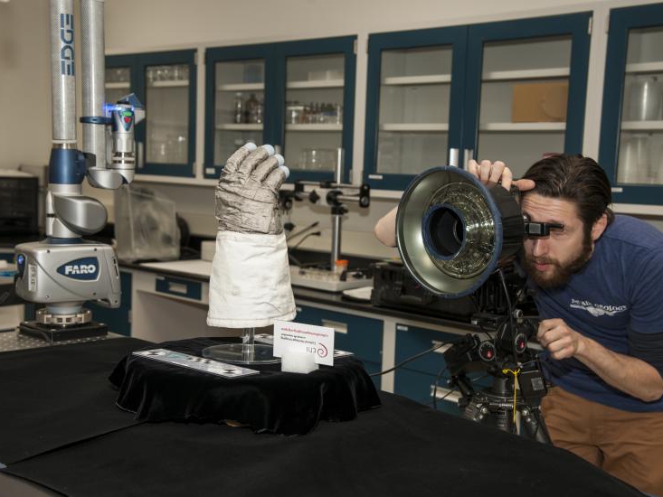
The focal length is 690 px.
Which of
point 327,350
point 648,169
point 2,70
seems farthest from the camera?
point 2,70

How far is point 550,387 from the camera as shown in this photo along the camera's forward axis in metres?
1.81

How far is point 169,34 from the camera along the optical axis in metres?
4.77

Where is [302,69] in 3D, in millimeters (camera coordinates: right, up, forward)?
(-149, 925, 3569)

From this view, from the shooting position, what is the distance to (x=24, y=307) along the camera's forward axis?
337 centimetres

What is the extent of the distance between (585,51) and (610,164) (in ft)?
1.47

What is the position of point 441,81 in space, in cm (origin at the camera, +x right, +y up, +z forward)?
(49, 75, 310)

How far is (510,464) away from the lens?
3.64 ft

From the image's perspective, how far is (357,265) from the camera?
3.80m

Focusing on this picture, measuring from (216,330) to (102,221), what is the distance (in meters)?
2.19

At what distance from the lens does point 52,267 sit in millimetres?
1639

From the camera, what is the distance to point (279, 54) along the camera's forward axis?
358 cm

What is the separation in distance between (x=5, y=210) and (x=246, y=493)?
400 centimetres

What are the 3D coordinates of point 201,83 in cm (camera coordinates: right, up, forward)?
(-74, 93, 391)

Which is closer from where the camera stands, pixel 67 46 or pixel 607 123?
pixel 67 46

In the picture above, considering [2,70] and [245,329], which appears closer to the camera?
[245,329]

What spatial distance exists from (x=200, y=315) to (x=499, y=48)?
222cm

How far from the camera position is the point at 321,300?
304cm

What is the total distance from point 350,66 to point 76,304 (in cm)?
200

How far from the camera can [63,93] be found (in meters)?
1.66

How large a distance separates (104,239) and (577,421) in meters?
3.61

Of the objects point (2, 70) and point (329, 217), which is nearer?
point (329, 217)

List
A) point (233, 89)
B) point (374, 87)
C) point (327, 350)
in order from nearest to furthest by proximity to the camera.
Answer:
point (327, 350) → point (374, 87) → point (233, 89)
